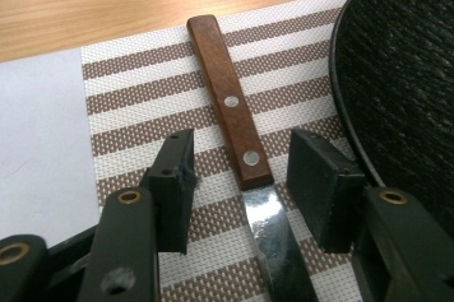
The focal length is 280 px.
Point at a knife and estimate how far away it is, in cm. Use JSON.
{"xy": [234, 126], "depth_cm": 11.3}
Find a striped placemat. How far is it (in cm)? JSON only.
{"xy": [135, 92], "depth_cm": 13.3}
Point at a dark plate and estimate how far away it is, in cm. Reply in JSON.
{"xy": [416, 92], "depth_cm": 11.4}
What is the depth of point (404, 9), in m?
0.133
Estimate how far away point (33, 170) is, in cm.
11.4
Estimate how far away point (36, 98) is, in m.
0.132
